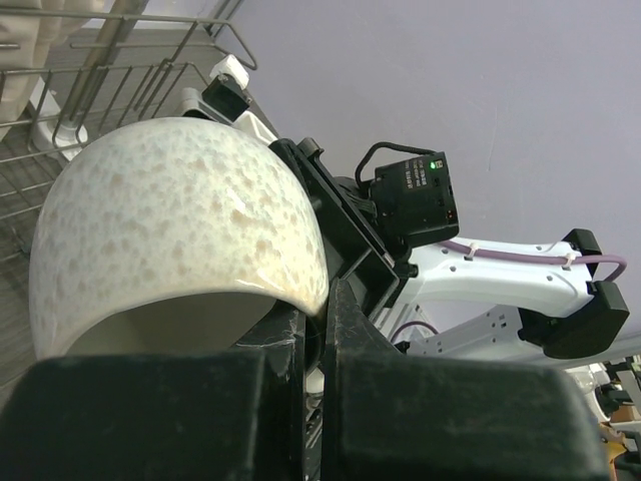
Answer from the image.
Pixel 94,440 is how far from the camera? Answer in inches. around 1.2 inches
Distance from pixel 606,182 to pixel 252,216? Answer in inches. around 30.1 inches
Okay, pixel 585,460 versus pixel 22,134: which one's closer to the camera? pixel 585,460
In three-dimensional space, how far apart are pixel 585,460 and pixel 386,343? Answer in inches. around 2.3 inches
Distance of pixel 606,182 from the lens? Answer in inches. around 26.2 inches
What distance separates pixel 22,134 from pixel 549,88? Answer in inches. around 30.6 inches
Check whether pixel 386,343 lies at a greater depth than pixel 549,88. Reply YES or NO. NO
